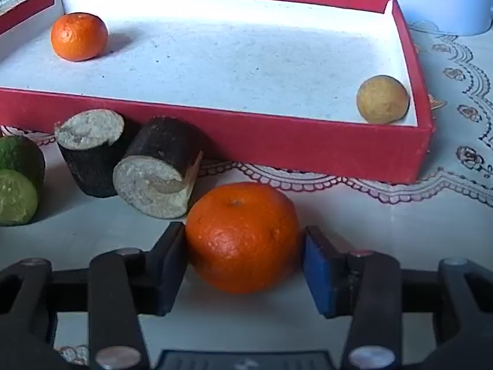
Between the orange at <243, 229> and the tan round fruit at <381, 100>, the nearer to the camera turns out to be the orange.
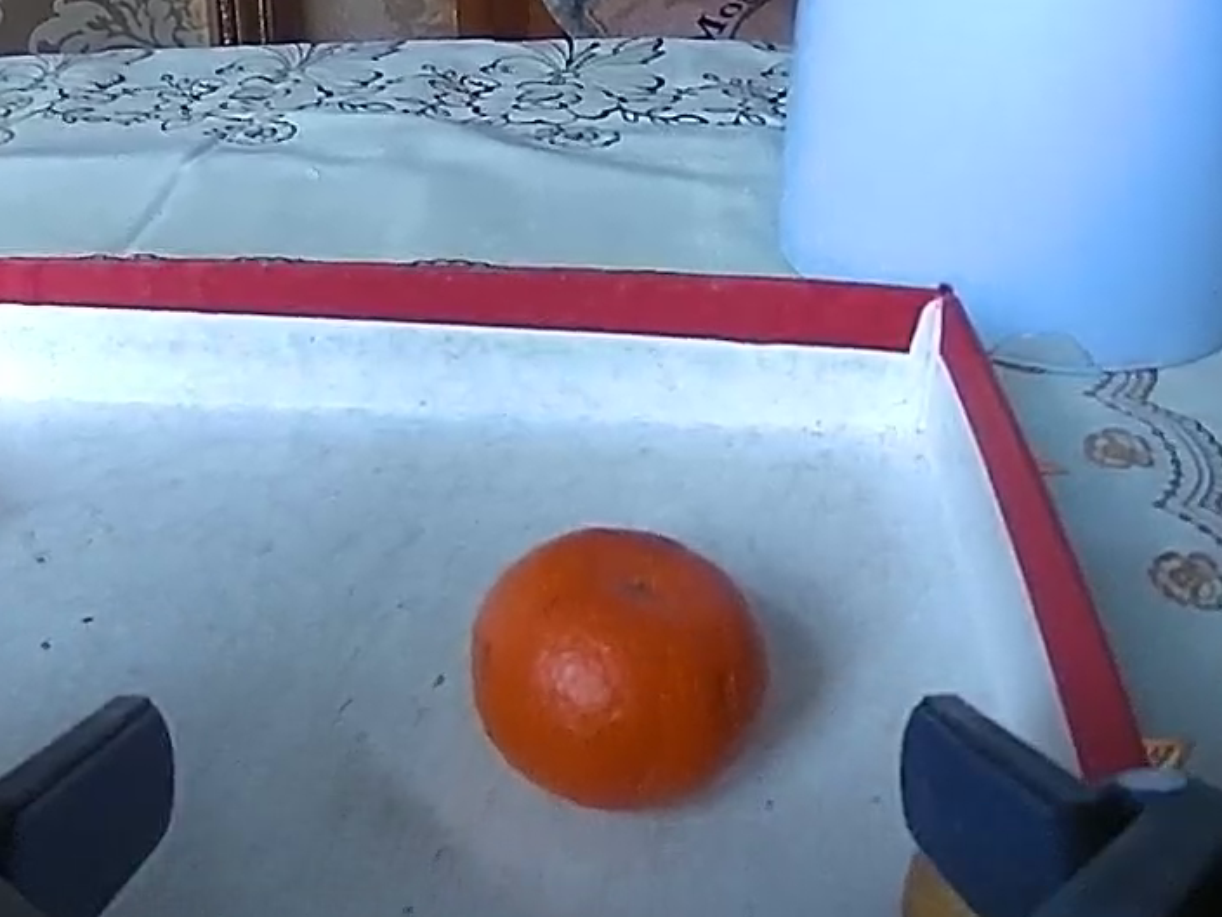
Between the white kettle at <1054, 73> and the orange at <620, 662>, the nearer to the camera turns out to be the orange.
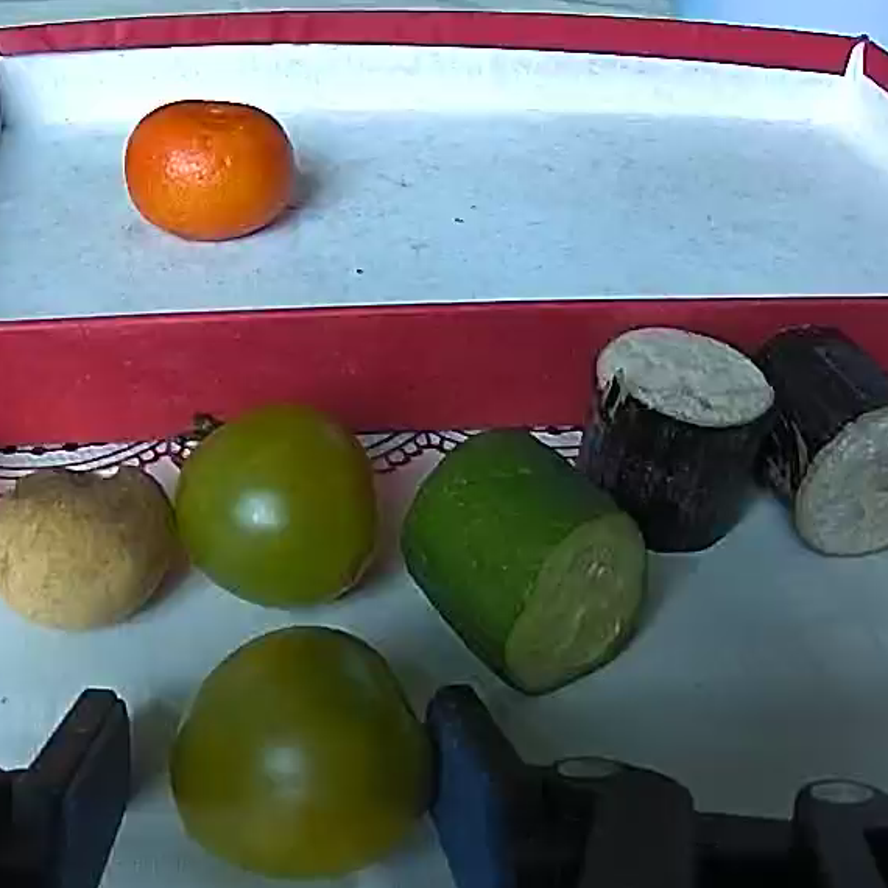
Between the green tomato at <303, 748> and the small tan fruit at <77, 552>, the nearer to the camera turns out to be the green tomato.
